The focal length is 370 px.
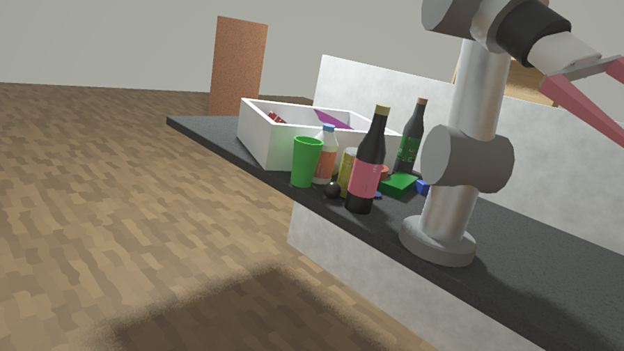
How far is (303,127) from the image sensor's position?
37.08 inches

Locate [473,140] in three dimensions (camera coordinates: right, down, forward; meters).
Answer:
(0.265, -0.058, 0.614)

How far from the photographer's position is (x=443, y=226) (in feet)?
2.18

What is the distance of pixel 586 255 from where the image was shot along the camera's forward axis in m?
0.82

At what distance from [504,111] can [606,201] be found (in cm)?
37.8

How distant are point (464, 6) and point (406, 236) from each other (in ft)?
1.30

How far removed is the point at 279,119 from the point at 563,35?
0.78 metres

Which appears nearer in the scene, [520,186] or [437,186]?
[437,186]

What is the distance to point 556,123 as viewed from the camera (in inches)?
43.59

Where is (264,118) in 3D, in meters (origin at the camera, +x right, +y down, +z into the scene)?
(-0.122, -0.147, 0.957)

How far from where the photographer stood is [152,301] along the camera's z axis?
1.41 meters

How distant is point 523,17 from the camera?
0.41 meters

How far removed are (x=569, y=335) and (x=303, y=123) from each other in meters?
0.92

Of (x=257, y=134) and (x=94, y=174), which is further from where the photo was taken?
(x=94, y=174)

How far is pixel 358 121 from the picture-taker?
4.150ft

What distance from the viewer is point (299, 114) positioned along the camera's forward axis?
1240mm

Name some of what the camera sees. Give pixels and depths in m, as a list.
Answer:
- plate [331,120]: 1.118 m
- bottle [326,155]: 0.901 m
- box [398,184]: 0.947 m

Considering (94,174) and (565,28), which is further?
(94,174)
